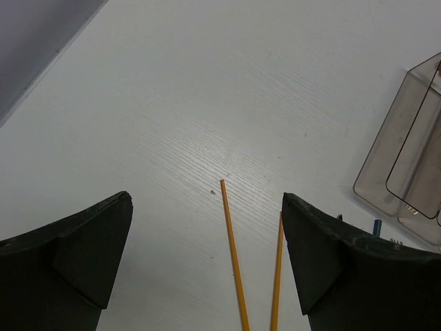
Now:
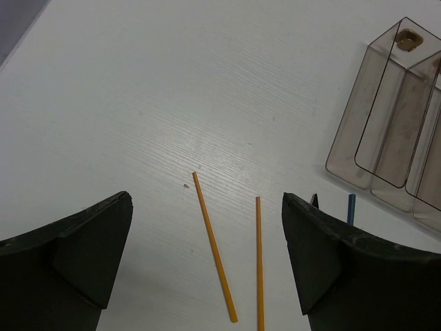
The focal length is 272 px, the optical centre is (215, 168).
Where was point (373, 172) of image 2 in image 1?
[403, 199]
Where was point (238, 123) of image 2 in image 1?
[269, 135]
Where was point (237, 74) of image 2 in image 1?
[273, 88]
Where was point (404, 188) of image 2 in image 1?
[436, 220]
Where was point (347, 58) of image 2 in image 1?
[385, 82]
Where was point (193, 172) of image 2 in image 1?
[221, 180]
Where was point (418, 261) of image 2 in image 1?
on the gripper
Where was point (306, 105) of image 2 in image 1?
[339, 125]
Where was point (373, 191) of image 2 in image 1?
[401, 219]
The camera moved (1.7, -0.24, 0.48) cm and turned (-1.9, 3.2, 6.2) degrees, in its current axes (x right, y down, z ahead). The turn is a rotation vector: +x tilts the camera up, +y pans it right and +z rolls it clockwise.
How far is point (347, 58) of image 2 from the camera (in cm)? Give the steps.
Same point in image 1: (385, 82)
Lens distortion: small
Without the rotation = (385, 82) rotated by (1.9, -3.2, -6.2) degrees = (356, 58)
Parallax in x = 356 - 347 = 9 px, too small to triangulate
Depth ≈ 41.5 cm
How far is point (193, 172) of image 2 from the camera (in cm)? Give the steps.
Same point in image 1: (221, 180)
Lens distortion: small
Without the rotation = (221, 180) rotated by (1.9, -3.2, -6.2) degrees = (207, 171)
Parallax in x = 207 - 193 = 14 px
Pixels from centre = 207 - 215 = -8 px
Depth = (focal length × move right - pixels from centre × move ahead) / parallax = (272 × 1.7 - (-8) × 0.48) / 14 = (462.4 - (-3.84)) / 14 = 466.24 / 14 = 33.3 cm
